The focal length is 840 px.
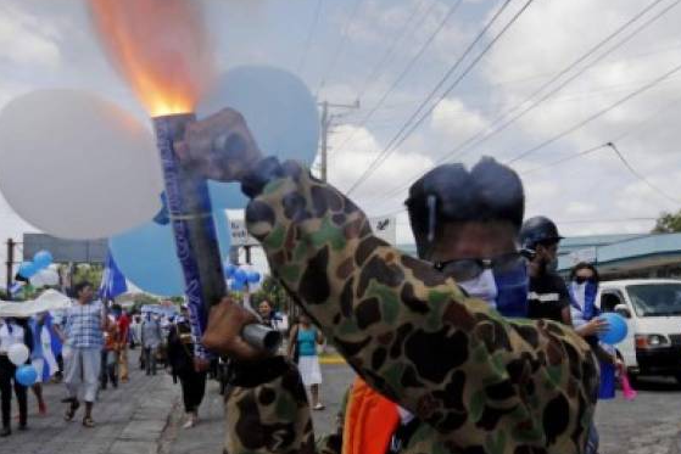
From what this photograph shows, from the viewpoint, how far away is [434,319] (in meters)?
1.21

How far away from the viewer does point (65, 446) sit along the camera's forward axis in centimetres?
985

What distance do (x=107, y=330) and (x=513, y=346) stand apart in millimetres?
16191

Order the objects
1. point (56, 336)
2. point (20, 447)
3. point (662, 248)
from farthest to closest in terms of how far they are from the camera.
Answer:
point (662, 248) → point (56, 336) → point (20, 447)

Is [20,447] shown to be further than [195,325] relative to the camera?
Yes

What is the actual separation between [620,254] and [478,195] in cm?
3654

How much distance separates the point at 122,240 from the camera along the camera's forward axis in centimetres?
232

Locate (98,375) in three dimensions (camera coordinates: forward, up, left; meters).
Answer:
(11.65, -2.04, 3.31)

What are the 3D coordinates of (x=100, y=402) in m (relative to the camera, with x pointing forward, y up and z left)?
(15.37, -3.18, 4.33)

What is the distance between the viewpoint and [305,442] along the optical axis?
1571 mm

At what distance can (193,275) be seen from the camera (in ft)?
4.86

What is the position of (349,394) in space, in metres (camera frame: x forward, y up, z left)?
(1.65, -0.33, -0.02)

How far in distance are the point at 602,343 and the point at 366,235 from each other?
5668mm

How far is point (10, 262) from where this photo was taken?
38.4 metres

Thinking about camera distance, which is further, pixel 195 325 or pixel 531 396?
pixel 195 325

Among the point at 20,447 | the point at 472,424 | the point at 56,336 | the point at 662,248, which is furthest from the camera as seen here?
the point at 662,248

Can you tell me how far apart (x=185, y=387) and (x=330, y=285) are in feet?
33.5

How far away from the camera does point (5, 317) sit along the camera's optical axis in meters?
11.6

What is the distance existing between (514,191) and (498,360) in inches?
17.9

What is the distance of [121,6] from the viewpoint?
5.29 feet

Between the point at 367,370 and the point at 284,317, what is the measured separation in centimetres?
1885

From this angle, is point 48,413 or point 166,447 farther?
point 48,413

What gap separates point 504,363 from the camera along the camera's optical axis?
126 centimetres
